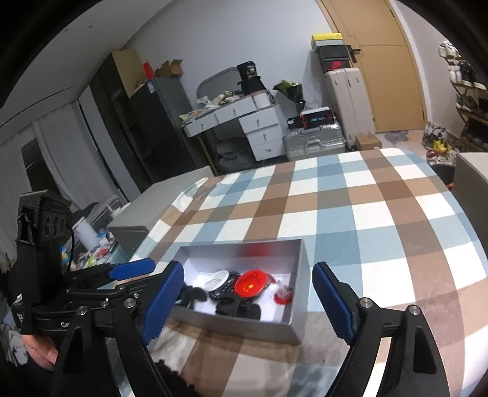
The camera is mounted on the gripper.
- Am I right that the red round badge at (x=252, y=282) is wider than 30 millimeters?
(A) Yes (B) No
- A
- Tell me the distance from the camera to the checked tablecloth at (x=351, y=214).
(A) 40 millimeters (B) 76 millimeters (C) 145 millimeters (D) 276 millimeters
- D
